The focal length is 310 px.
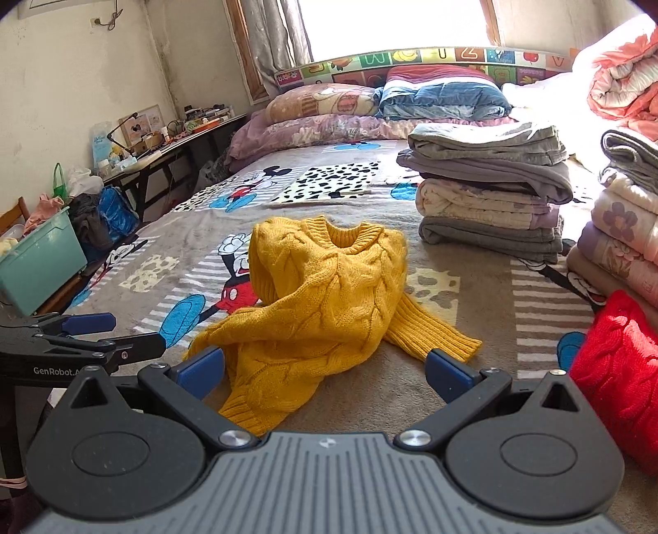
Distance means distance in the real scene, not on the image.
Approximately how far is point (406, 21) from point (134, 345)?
5.881 feet

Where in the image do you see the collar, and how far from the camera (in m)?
(346,234), 0.444 m

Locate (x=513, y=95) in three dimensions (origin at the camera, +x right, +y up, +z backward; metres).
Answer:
(0.823, 0.797, -0.982)

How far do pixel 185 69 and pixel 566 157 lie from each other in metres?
2.376

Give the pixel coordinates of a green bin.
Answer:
[41, 263]

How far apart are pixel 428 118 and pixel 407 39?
2.126 ft

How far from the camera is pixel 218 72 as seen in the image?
1666 mm

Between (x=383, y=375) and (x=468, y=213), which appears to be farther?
(x=468, y=213)

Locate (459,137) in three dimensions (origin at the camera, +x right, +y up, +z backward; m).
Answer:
(0.204, 0.213, -0.400)

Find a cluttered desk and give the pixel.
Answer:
(173, 136)

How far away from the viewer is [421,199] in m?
0.481

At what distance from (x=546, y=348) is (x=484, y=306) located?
10.6 centimetres

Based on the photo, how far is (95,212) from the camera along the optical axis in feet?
3.591

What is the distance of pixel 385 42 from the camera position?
126.8 centimetres

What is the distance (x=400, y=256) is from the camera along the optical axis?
0.400 metres

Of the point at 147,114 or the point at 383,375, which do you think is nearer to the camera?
the point at 383,375

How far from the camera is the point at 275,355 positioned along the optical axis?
30.3cm

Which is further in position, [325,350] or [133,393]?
[325,350]

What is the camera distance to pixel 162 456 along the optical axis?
0.046 metres

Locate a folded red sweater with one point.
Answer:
(617, 370)

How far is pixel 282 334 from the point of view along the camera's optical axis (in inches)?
11.41
